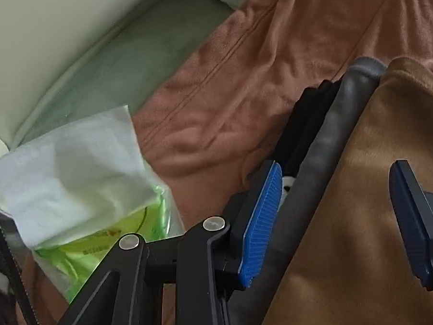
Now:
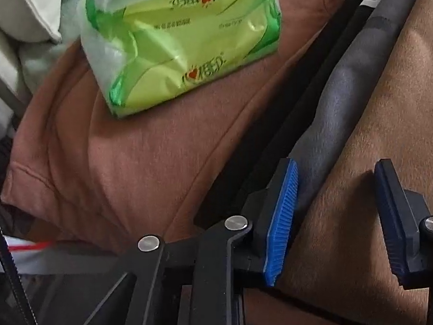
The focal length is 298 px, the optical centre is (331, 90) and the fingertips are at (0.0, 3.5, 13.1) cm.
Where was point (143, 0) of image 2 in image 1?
[65, 241]
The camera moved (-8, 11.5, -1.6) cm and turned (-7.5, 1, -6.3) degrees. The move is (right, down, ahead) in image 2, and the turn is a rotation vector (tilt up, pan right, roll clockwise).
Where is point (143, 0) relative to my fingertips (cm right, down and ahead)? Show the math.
In image 1: (65, 241)
Lens distortion: too large to triangulate
Estimated depth ≈ 13.9 cm
Right of the camera ≈ -10.7 cm
Down from the camera ≈ -5.1 cm
Offset = (right, down, depth) − fingertips = (-10.7, -5.1, 13.9) − (0.0, 3.5, 13.1) = (-10.7, -8.6, 0.8) cm
Would the fingertips close on that exact spot? no
